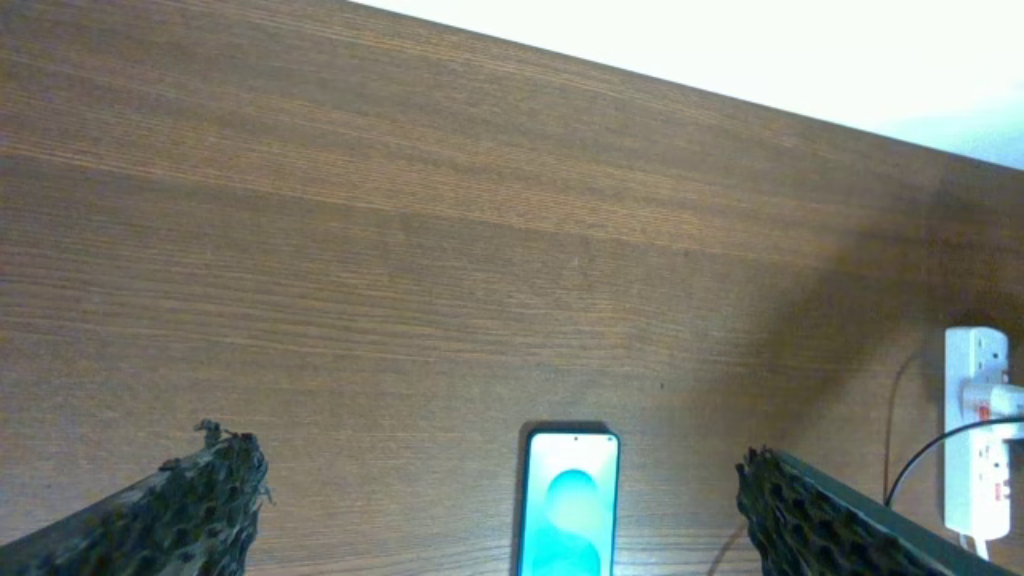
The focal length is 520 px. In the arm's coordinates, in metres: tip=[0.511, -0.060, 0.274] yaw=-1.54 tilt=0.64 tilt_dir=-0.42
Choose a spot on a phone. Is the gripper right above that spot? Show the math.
Phone: at (570, 479)
Going straight down, the gripper lands at: (383, 379)
Offset right in the picture ≈ 0.140 m
Offset up in the picture ≈ -0.075 m
Picture right, in the arm's axes = (cos(yaw), sin(yaw)) = (cos(-1.54), sin(-1.54)) = (0.031, -1.000)
Picture up, in the arm's axes = (-sin(yaw), cos(yaw)) = (1.000, 0.031)
Move = offset right × picture right + offset up × picture up = 0.140 × (0.031, -1.000) + (-0.075) × (1.000, 0.031) = (-0.071, -0.142) m
Goal = tip + move = (0.511, -0.060) + (-0.071, -0.142) = (0.440, -0.202) m
Length of the move = √((-0.071)² + (-0.142)²) = 0.159 m
Lined up (within 0.02 m)? 0.159 ≥ 0.02, so no
